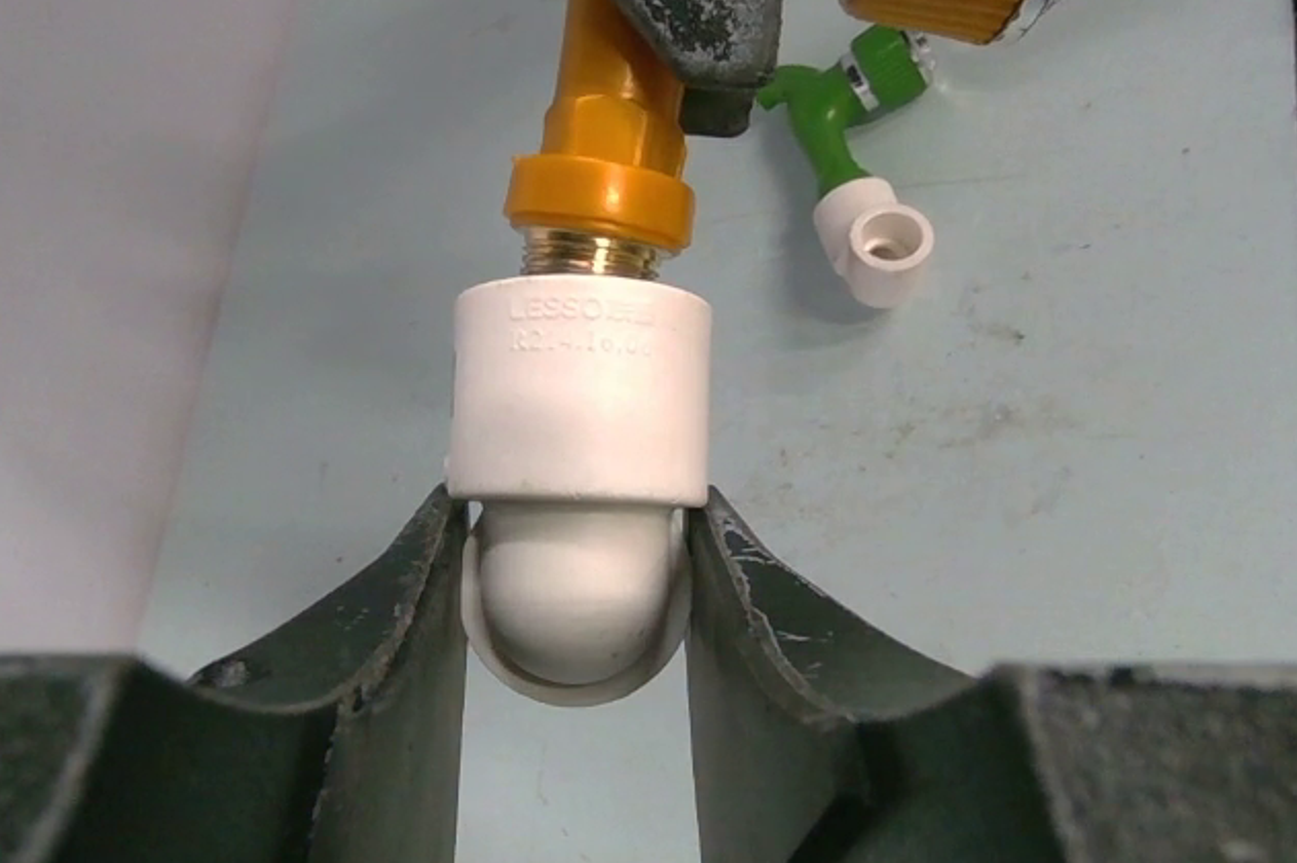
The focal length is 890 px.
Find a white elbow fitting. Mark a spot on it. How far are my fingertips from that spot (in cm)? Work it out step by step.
Where the fingertips would meet: at (586, 500), depth ≈ 14.9 cm
White elbow fitting: at (874, 233), depth ≈ 37.4 cm
Ahead = object depth - fingertip depth = 37.4 - 14.9 = 22.5 cm
Right of the fingertips ≈ 11.9 cm
Down from the fingertips ≈ -8.6 cm
Total distance = sqrt(ahead^2 + right^2 + down^2) = sqrt(22.5^2 + 11.9^2 + (-8.6)^2) = 26.9 cm
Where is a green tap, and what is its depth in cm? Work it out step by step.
Pixel: (839, 95)
Edges: (793, 135), (926, 75)
Size in pixels = sqrt((926 - 793)^2 + (135 - 75)^2) = 146 px
Real size ≈ 6.4 cm
Depth = focal length * real size / size in pixels = 890 * 6.4 / 146 = 39.0 cm
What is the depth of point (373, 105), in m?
0.682
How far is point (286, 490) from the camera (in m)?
0.615
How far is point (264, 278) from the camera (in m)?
0.702
